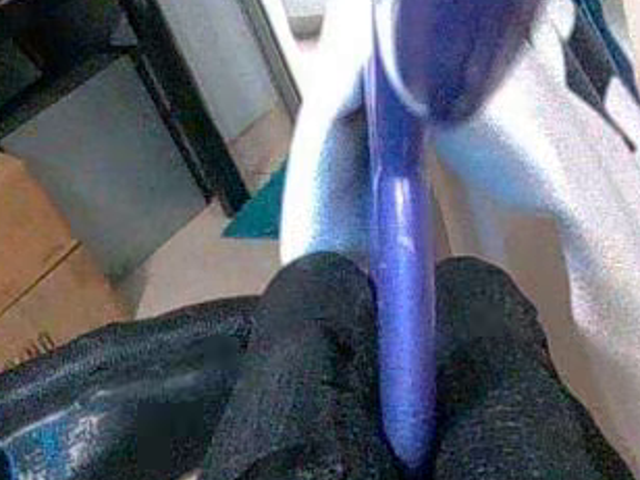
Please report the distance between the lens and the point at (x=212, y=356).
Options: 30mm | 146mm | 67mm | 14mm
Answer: 146mm
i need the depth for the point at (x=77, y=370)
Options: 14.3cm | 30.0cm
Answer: 14.3cm
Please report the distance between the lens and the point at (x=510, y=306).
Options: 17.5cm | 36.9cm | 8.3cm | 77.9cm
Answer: 8.3cm
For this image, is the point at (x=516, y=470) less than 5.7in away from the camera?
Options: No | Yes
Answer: Yes
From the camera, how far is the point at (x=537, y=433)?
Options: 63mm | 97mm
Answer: 63mm
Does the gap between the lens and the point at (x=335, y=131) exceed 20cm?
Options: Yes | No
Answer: No
